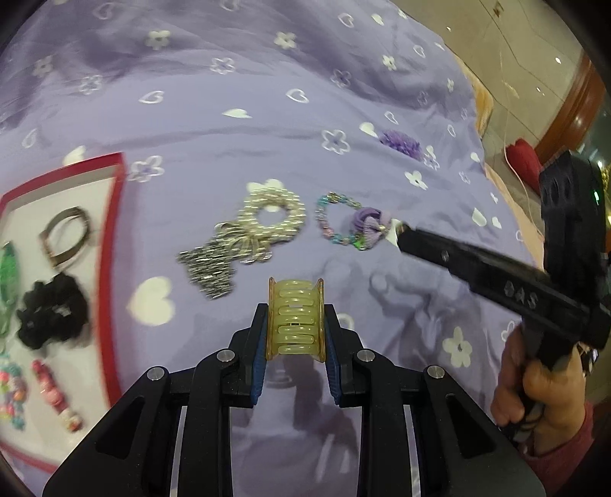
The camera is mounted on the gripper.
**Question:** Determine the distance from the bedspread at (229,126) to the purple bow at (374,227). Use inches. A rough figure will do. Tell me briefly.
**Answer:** Approximately 8 inches.

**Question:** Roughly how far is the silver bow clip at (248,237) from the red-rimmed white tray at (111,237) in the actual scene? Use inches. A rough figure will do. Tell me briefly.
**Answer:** Somewhere around 5 inches.

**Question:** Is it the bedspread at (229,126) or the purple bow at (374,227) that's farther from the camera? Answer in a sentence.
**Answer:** The bedspread is the farther one.

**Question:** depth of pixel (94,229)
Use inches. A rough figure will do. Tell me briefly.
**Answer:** Estimated at 6 inches.

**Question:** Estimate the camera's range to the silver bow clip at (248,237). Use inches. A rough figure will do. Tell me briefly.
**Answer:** 8 inches.

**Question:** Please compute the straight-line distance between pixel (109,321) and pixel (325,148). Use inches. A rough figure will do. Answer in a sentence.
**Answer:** The distance is about 12 inches.

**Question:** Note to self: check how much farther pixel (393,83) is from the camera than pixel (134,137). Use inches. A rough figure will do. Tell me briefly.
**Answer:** By about 8 inches.

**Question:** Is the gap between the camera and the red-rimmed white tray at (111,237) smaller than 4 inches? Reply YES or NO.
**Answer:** NO.

